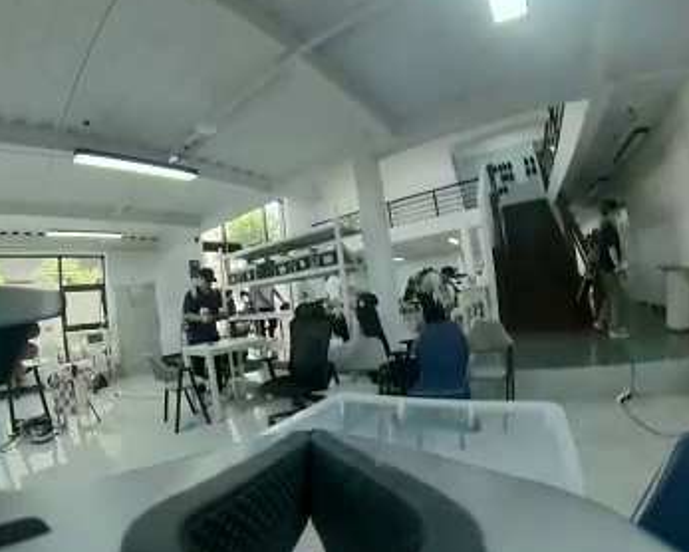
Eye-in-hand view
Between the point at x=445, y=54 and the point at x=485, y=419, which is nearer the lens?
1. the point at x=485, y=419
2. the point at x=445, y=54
1. the point at x=485, y=419
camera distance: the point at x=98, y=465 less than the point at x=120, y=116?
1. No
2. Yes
2. Yes
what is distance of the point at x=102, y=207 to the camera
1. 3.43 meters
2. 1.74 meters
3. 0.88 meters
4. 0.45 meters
1. 3.43 meters
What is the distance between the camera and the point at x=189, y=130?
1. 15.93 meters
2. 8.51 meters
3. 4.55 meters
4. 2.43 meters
4. 2.43 meters
